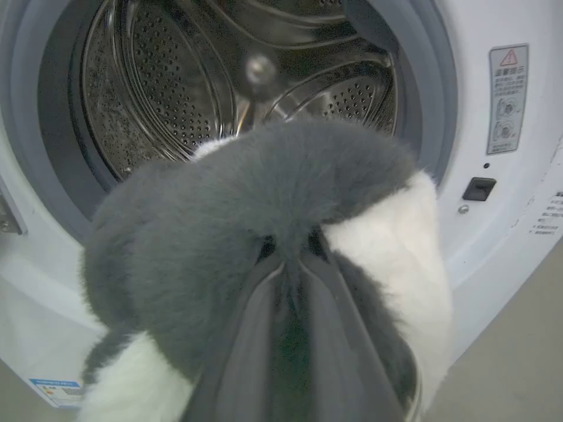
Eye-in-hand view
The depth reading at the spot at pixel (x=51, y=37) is 17 centimetres.
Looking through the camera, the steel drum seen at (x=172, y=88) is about 55 centimetres away.
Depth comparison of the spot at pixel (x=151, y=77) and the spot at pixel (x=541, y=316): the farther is the spot at pixel (x=541, y=316).
